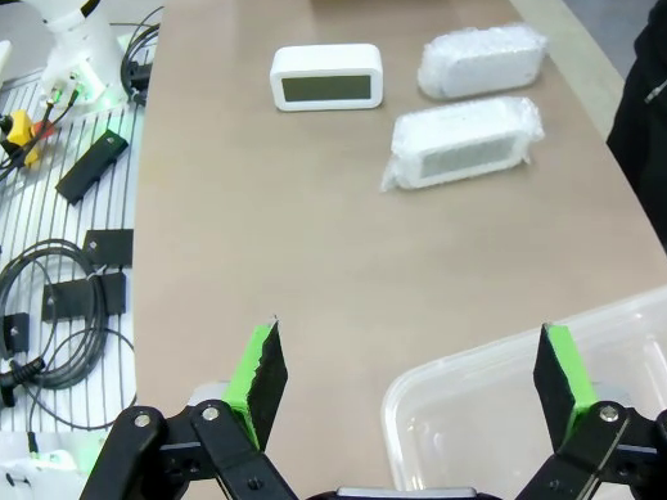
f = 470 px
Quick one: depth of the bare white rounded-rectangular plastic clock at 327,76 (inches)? The bare white rounded-rectangular plastic clock at 327,76 sits about 21.0 inches away.
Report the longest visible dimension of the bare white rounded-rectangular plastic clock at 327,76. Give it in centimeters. It's about 13.3 centimeters long.
